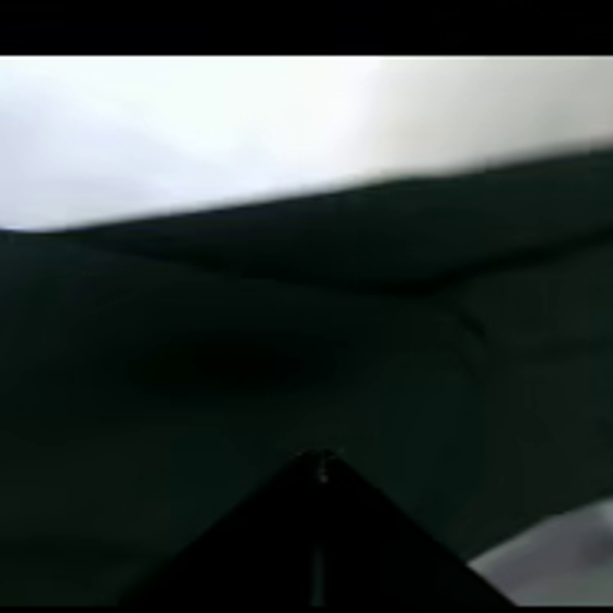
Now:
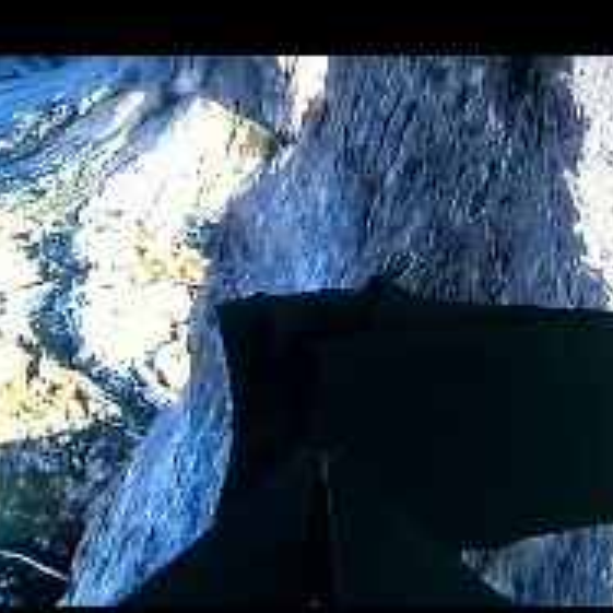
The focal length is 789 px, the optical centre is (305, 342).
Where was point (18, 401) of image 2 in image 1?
out of view
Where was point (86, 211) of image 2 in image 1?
out of view
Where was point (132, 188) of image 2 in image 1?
out of view
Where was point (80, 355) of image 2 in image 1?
out of view
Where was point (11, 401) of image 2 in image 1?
out of view
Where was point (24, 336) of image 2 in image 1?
out of view
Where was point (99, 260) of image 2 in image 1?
out of view
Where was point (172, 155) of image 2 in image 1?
out of view
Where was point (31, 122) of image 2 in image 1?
out of view
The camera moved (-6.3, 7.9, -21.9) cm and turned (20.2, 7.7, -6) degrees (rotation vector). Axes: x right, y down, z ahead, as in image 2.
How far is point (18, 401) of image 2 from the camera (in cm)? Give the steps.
Match in image 1: out of view, so can't triangulate
Estimated depth ≈ 24.6 cm
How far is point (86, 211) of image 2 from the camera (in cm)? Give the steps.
Match in image 1: out of view, so can't triangulate
Estimated depth ≈ 26.4 cm
